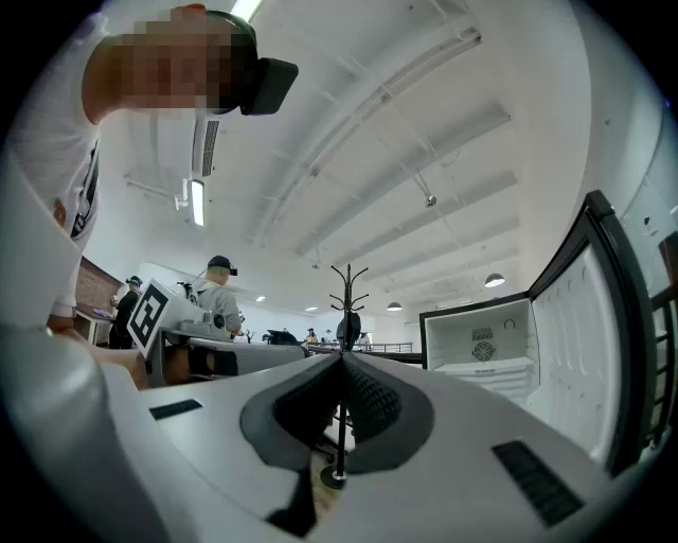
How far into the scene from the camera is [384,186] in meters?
2.43

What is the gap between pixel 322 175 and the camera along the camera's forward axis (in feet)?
7.60

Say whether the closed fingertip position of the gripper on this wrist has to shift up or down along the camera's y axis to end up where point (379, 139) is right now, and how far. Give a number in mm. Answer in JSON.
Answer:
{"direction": "up", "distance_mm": 1872}

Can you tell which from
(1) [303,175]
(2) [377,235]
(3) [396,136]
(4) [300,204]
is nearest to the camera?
(3) [396,136]

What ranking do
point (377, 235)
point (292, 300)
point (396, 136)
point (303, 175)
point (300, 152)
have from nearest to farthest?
point (396, 136), point (300, 152), point (303, 175), point (377, 235), point (292, 300)

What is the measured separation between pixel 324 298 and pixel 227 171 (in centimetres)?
449.1

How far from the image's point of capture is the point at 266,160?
79.76 inches

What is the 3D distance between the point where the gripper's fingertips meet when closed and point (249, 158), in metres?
2.94

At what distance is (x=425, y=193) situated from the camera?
95.40 inches

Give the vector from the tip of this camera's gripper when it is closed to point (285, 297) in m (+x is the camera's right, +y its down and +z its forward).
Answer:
(-1.856, 0.787, 5.150)

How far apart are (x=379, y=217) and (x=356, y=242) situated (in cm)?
84.9

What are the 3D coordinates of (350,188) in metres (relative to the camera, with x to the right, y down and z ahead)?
(0.168, -1.437, 2.531)

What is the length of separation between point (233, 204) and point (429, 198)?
3.70 metres

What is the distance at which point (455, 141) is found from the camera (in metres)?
1.56

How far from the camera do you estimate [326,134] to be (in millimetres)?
1735

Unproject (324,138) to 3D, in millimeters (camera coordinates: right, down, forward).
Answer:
(-210, -1817, 1787)

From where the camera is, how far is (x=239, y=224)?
3.16 metres

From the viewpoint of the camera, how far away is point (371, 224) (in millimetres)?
3177

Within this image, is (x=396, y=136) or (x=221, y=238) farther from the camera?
(x=221, y=238)

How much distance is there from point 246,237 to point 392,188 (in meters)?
3.36

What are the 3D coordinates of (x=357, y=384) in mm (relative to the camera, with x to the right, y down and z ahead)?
(10, 67, 84)

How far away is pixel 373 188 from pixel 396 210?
651mm

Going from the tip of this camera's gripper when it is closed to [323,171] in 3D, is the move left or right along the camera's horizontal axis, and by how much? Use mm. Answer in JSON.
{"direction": "left", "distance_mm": 256}

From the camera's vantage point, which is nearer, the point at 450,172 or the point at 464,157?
the point at 464,157

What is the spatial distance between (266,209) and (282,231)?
0.69 m

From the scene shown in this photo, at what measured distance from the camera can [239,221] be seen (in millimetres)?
3071

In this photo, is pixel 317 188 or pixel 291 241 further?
pixel 291 241
